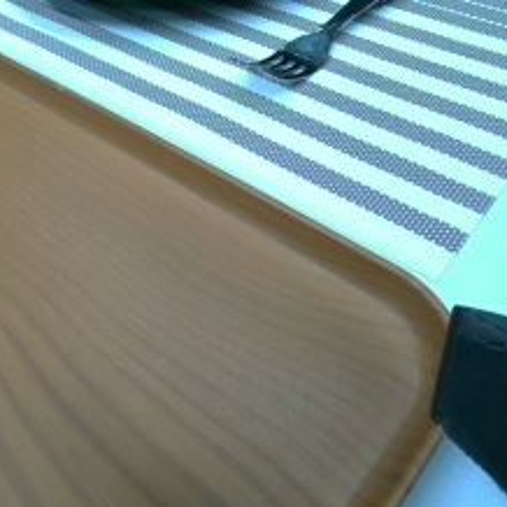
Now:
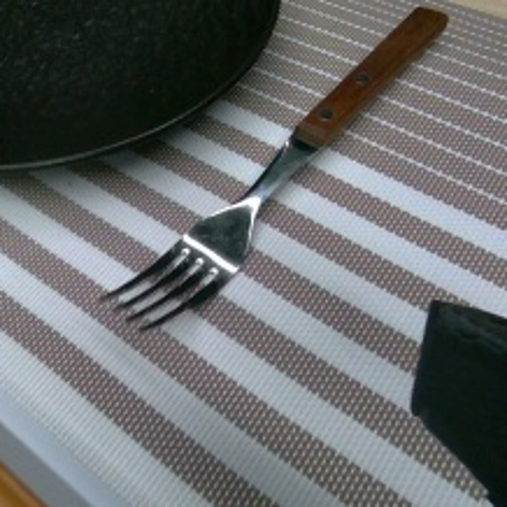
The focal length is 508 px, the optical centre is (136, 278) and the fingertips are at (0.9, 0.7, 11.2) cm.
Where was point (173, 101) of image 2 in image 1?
out of view
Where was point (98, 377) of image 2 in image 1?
[232, 126]
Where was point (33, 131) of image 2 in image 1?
out of view
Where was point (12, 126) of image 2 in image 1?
out of view
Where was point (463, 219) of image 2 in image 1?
[494, 41]
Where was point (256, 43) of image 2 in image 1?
out of view
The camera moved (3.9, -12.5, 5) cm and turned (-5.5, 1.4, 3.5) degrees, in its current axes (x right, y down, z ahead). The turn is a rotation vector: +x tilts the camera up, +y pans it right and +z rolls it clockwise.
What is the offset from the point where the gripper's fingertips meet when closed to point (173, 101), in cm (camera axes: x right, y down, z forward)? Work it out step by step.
Match in image 1: out of view, so can't triangulate
Depth ~ 19.9 cm
Right of the camera = (x - centre x) * depth / focal length = (173 - 136) * 19.9 / 508 = 1.4 cm
Down from the camera = (y - centre y) * depth / focal length = (101 - 278) * 19.9 / 508 = -6.9 cm
From the fingertips = (right, down, depth) - fingertips = (1.4, -6.9, 19.9) - (0.9, 0.7, 11.2) = (0.5, -7.6, 8.7) cm
Between the fingers? no
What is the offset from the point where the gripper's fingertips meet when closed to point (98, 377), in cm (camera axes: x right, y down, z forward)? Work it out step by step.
Match in image 1: (232, 126)
Lens distortion: small
Corrected for the turn = (232, 126) rotated by (5.5, -1.4, -3.5) degrees = (211, 66)
Shift in y = 66 - 377 = -311 px
Pixels from centre = 66 - 278 = -212 px
Depth = (focal length * move down - pixels from centre * move ahead) / shift = (508 * (-12.5) - (-212) * 5) / (-311) = (-6350 - (-1060)) / (-311) = -5290 / (-311) = 17.0 cm
Right of the camera = (x - centre x) * depth / focal length = (98 - 136) * 17.0 / 508 = -1.3 cm
Down from the camera = (y - centre y) * depth / focal length = (377 - 278) * 17.0 / 508 = 3.3 cm
From the fingertips = (right, down, depth) - fingertips = (-1.3, 3.3, 17.0) - (0.9, 0.7, 11.2) = (-2.2, 2.6, 5.8) cm
Between the fingers? no
